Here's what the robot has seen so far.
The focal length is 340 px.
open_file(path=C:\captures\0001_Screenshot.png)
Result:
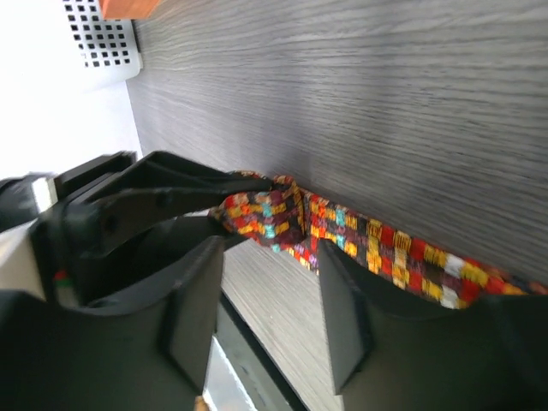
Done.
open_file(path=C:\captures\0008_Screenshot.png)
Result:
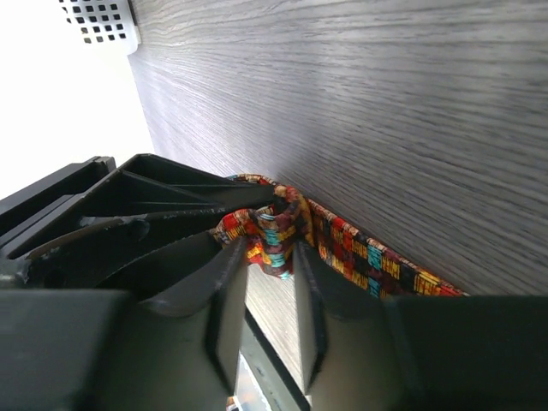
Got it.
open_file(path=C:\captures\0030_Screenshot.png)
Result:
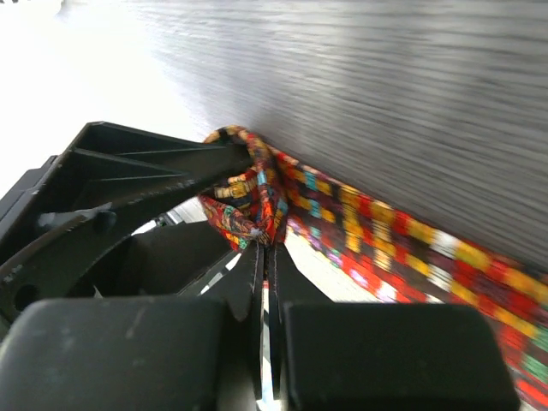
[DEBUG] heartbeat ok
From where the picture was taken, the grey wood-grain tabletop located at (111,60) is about 13.9 in away.
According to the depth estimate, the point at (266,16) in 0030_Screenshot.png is 4.8 in from the camera.
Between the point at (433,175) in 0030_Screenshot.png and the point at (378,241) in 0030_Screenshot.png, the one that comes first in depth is the point at (433,175) in 0030_Screenshot.png.
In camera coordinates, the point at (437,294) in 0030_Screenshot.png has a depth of 4.3 in.
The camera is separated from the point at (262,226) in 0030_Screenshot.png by 5.3 in.
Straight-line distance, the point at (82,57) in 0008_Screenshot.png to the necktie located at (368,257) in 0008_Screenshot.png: 26.0 in.
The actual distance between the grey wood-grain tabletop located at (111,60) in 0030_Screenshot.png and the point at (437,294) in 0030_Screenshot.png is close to 15.0 in.
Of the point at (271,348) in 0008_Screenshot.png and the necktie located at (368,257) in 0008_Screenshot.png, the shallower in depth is the necktie located at (368,257) in 0008_Screenshot.png.
